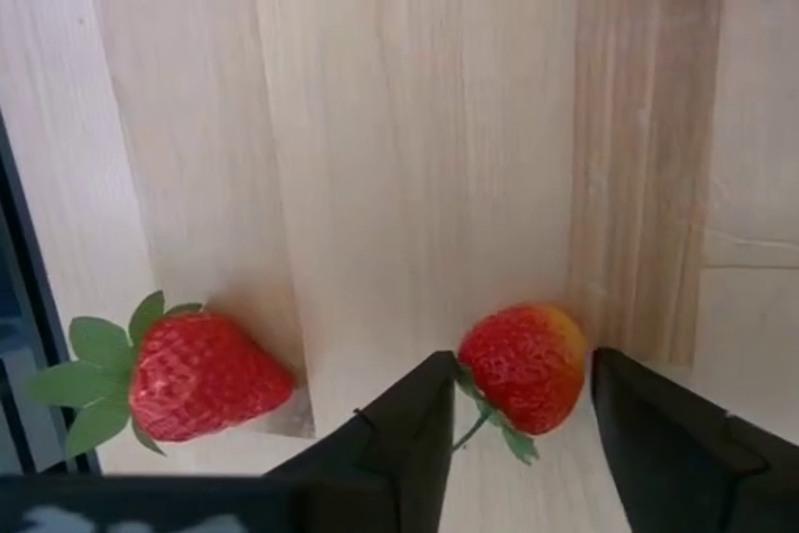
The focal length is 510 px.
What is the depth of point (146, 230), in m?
0.132
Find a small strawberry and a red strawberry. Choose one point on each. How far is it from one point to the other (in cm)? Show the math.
Small strawberry: pixel (179, 375), depth ≈ 10.7 cm
Red strawberry: pixel (210, 382), depth ≈ 11.0 cm
Gap across the image ≈ 0.5 cm
Depth gap = 11.0 - 10.7 = 0.3 cm
Distance = √(gap across the image² + depth gap²) = √(0.5² + 0.3²) = 0.6 cm
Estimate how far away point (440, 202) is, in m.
0.103
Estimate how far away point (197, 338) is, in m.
0.112
